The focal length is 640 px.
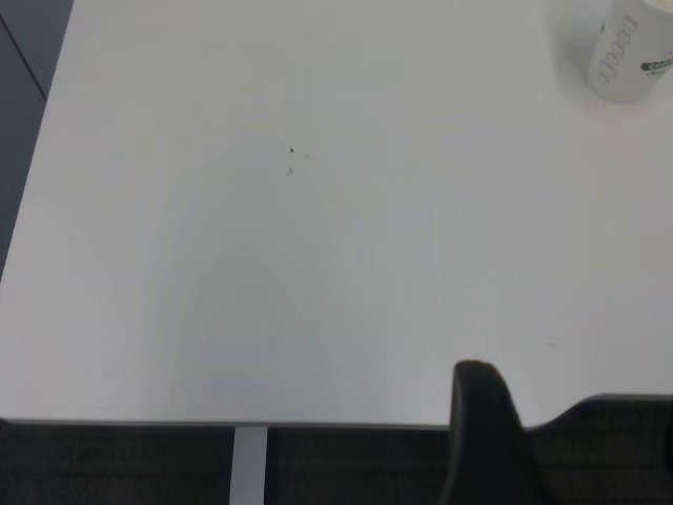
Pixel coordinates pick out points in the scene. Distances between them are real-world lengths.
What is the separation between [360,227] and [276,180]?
8.4 centimetres

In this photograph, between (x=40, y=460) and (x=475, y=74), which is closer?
(x=475, y=74)

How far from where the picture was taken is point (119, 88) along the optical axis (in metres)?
0.582

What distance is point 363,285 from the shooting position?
50.5 cm

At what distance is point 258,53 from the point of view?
1.985 feet

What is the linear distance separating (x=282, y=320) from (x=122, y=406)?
0.419 ft

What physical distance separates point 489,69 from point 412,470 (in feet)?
2.843

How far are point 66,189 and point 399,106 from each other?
29.3 cm

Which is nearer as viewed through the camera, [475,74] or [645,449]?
[475,74]

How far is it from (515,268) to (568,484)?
89.5 cm

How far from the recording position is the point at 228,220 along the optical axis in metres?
0.527

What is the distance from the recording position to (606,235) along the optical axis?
531 mm

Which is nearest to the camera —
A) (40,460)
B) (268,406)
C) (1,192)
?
(268,406)

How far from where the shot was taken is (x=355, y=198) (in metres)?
0.540

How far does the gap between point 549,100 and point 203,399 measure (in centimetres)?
39.9

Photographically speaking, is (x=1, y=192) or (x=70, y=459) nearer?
(x=1, y=192)

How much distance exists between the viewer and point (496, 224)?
0.533 m

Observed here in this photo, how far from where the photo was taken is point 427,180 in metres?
0.550

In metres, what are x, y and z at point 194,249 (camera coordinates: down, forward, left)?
(-0.008, 0.514, 0.119)

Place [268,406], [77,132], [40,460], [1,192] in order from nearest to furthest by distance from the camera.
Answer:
[268,406]
[77,132]
[1,192]
[40,460]

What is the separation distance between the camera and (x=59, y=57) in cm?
59.8

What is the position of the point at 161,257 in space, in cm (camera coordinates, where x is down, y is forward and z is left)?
(-0.2, 51.1, 14.4)

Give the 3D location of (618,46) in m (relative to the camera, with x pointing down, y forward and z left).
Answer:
(-0.180, 0.547, -0.231)
